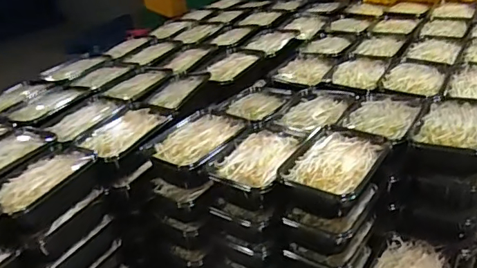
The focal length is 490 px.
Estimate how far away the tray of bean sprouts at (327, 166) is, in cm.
76.8
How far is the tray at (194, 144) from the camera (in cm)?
88.0
